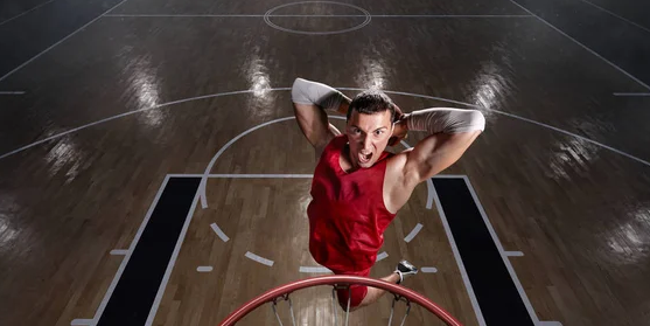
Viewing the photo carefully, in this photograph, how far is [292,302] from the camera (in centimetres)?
395

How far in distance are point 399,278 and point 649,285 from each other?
249 centimetres

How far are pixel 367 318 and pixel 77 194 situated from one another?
12.6ft

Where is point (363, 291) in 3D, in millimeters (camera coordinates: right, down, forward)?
(294, 984, 3315)

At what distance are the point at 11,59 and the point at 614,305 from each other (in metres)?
11.0

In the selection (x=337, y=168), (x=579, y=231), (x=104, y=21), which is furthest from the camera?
(x=104, y=21)

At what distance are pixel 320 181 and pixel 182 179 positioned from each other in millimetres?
3231

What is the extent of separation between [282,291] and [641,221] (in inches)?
176

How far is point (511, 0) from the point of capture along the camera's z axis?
13.0m

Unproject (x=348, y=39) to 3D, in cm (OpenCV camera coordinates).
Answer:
(55, -291, 1018)

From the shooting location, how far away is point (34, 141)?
6228 mm

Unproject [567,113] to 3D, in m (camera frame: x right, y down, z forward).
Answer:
(3.94, -0.80, 7.11)

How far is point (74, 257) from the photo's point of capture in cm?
439

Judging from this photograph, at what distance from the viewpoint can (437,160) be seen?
2.57 metres

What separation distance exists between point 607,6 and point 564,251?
38.3 feet

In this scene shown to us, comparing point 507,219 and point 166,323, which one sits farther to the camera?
point 507,219

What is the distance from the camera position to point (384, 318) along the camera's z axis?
3.81m

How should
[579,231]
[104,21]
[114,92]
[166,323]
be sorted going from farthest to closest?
[104,21] > [114,92] > [579,231] > [166,323]

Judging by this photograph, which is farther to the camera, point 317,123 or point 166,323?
point 166,323

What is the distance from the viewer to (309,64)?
8840 mm

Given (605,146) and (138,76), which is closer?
(605,146)

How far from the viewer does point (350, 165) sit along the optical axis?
276 cm

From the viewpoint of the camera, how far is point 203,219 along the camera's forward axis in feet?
16.1
